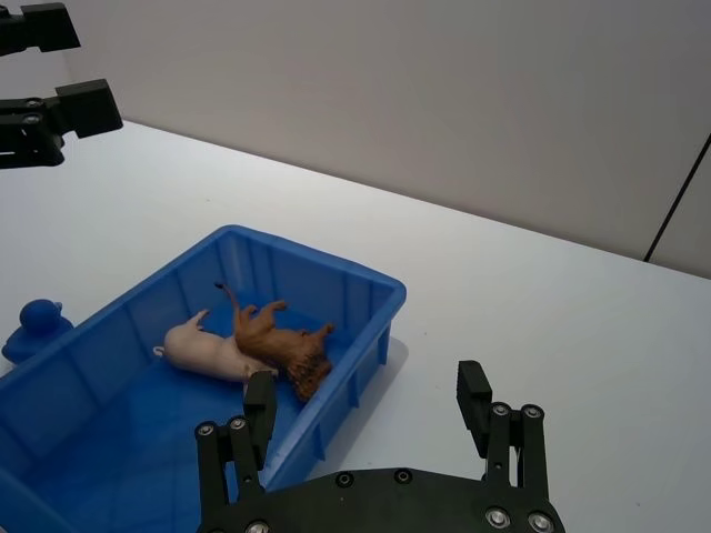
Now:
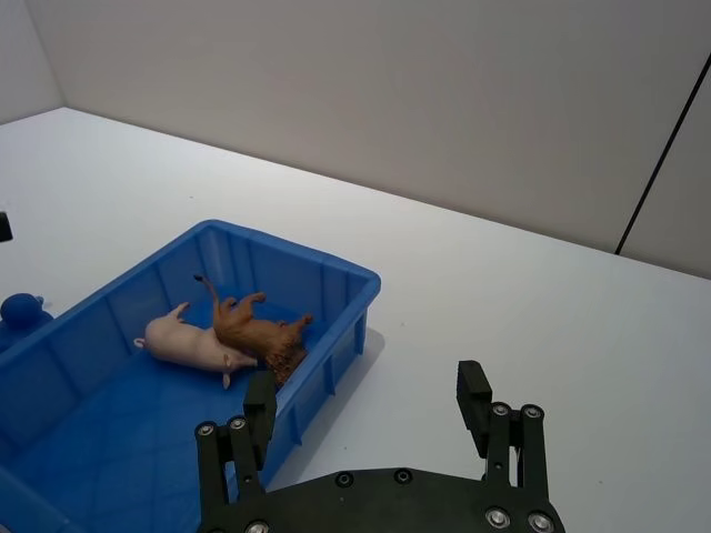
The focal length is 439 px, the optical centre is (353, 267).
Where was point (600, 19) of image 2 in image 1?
[634, 18]
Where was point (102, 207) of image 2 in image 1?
[119, 210]
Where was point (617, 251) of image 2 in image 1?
[646, 259]
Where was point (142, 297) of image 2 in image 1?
[161, 304]
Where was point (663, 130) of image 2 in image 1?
[699, 134]
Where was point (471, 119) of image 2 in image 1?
[495, 122]
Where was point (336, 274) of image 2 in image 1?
[359, 283]
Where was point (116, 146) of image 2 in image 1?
[131, 147]
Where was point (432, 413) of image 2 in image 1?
[459, 428]
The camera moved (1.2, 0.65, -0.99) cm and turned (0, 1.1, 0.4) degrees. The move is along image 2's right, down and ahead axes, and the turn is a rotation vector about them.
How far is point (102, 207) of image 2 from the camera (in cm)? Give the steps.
In image 1: (119, 210)
Lens distortion: small
Without the rotation = (119, 210) rotated by (0, -1.1, -0.4) degrees = (108, 211)
Parallax in x = 108 − 102 = 6 px, too small to triangulate
Estimated depth ≈ 55.5 cm
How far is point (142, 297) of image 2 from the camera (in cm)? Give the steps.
In image 1: (161, 304)
Lens distortion: small
Without the rotation = (161, 304) rotated by (0, -1.1, -0.4) degrees = (151, 306)
Parallax in x = 151 − 142 = 9 px, too small to triangulate
Estimated depth ≈ 34.9 cm
